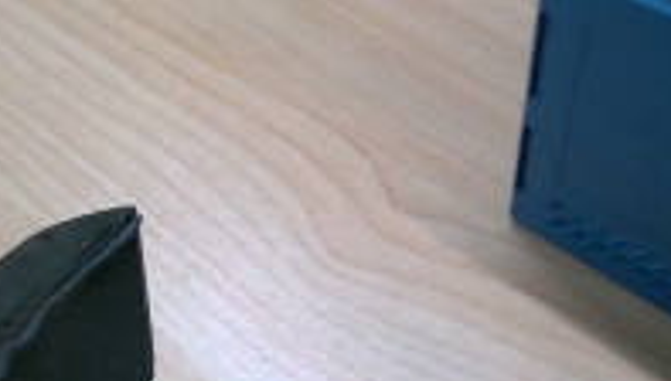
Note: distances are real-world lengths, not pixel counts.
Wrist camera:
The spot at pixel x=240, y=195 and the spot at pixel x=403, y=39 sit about 8.8 centimeters from each other.
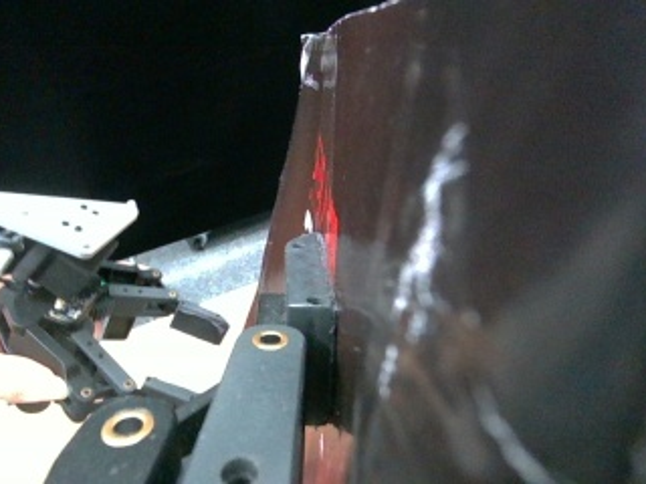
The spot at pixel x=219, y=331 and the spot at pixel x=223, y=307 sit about 16.4 centimeters from each other.
